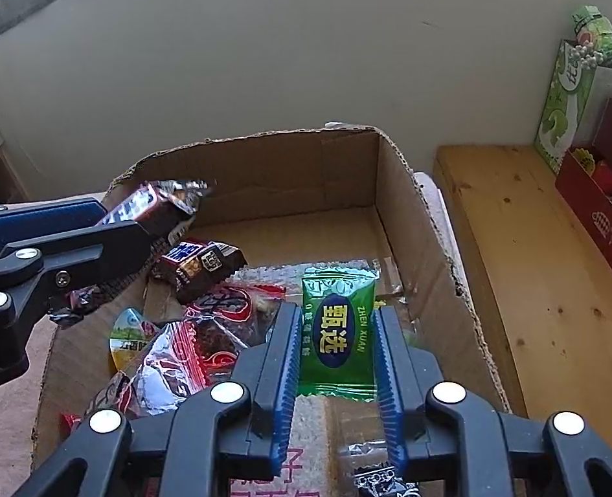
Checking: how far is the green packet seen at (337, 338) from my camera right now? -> 11.5 centimeters
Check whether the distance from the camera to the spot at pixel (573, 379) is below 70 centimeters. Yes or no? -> Yes
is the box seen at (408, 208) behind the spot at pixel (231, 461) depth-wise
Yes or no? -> Yes
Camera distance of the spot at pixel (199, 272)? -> 18.5 centimeters
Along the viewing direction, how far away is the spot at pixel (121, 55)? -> 57.6 centimeters
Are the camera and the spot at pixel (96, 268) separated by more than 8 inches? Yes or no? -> No
